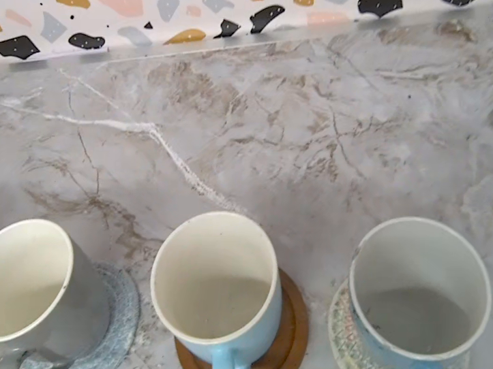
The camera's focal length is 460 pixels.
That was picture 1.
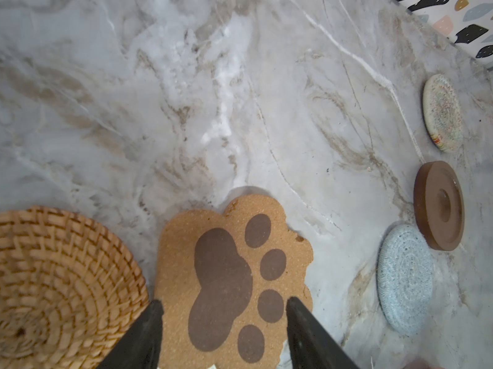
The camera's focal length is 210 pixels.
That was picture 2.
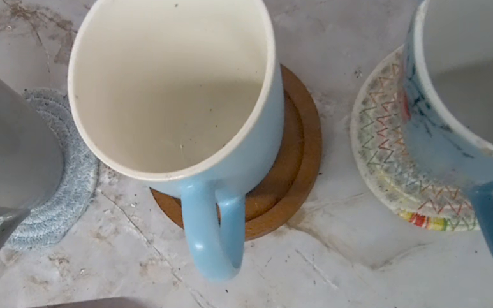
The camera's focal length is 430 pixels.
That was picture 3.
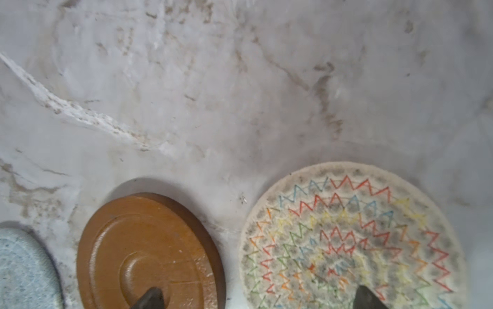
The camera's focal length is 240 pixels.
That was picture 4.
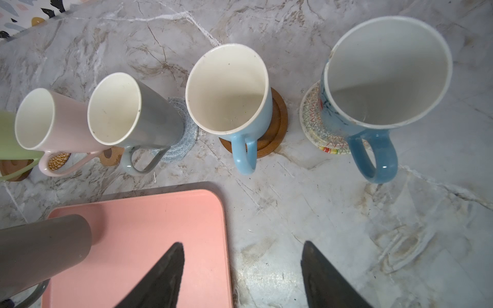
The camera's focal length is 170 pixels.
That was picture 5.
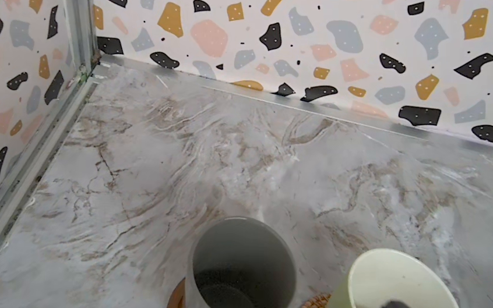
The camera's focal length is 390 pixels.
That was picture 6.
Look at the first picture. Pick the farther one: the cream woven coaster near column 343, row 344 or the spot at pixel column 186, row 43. the spot at pixel column 186, row 43
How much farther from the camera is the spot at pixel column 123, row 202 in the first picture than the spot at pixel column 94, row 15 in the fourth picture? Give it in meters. 0.310 meters
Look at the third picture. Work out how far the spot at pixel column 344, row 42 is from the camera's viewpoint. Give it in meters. 0.275 meters
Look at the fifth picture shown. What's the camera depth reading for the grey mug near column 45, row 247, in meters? 0.226 meters
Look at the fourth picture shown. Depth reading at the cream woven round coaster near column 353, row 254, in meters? 0.113 meters
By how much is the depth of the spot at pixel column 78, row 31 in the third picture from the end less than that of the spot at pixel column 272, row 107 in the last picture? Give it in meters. 0.420 meters
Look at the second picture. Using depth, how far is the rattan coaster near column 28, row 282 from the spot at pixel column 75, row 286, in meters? 0.019 meters
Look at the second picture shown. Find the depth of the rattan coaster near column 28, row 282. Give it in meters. 0.081 meters
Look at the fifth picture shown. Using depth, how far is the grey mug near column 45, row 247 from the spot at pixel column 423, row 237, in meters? 0.466 meters
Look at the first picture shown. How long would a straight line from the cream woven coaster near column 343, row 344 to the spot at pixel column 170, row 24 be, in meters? 0.432 meters
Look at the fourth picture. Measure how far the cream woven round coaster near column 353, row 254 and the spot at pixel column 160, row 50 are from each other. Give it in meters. 0.155 meters
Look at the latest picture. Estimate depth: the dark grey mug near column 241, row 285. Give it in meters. 0.392 meters
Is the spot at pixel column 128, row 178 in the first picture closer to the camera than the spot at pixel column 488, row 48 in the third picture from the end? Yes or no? no
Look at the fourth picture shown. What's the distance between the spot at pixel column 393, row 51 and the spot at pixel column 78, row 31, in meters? 0.198 meters
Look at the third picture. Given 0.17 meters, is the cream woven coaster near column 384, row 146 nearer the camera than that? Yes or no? no
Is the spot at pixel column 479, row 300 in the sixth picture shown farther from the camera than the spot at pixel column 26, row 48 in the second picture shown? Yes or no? yes
